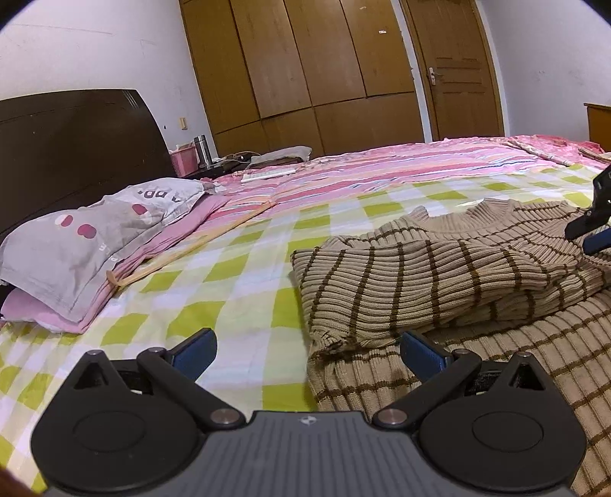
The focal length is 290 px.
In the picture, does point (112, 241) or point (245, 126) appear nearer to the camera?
point (112, 241)

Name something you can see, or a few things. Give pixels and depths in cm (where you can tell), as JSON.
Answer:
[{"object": "pink striped blanket", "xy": [382, 164]}, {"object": "green-and-white checked sheet", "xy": [244, 267], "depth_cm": 35.1}, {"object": "tan ribbed sweater", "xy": [438, 275], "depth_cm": 18.9}, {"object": "grey pillow", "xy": [88, 244], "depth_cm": 37.2}, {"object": "dark headboard", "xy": [76, 145], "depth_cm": 68.3}, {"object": "bed", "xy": [267, 244], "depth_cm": 39.9}]

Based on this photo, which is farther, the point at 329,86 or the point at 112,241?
the point at 329,86

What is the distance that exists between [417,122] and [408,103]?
0.175 meters

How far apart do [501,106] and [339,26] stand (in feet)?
6.408

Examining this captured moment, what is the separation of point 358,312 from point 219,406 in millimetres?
141

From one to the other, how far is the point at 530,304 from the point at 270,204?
0.614 meters

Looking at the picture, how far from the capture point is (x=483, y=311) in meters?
0.164

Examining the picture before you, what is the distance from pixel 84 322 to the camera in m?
0.296

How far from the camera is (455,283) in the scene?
17.5cm

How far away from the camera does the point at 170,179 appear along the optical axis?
29.51 inches

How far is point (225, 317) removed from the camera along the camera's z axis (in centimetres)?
26.0

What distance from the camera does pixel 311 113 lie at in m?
1.987

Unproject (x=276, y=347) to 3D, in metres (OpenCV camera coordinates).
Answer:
(-0.024, 0.062, 0.211)

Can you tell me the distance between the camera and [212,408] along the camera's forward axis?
0.206 feet

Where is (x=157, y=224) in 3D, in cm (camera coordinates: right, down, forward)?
(-33.5, -9.3, 57.3)

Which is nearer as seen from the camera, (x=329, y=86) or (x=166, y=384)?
(x=166, y=384)

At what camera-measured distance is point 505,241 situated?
0.816 ft
